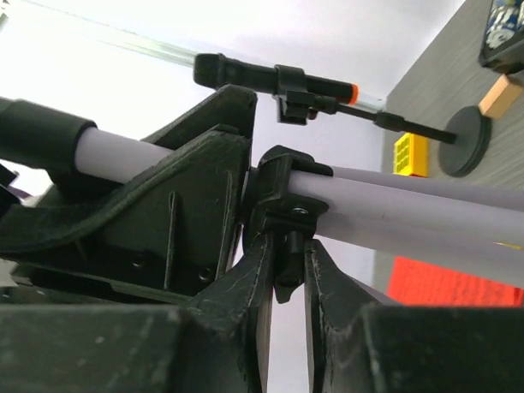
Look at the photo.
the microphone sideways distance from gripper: 2.9 centimeters to the left
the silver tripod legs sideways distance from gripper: 6.6 centimeters to the right
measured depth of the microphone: 51.3 centimeters
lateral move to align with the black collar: 0.1 centimeters to the left
